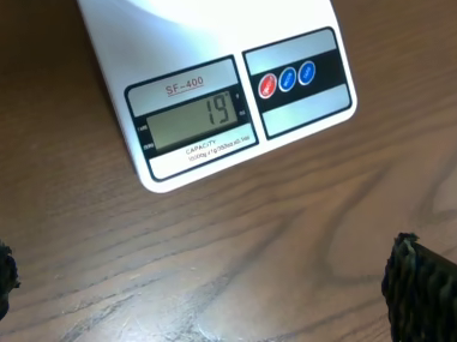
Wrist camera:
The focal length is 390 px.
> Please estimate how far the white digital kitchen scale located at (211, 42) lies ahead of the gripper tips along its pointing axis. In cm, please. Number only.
15.1
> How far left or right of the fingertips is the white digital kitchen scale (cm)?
0.6 to the right
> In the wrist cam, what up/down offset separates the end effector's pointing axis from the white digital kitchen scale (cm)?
1.7 up
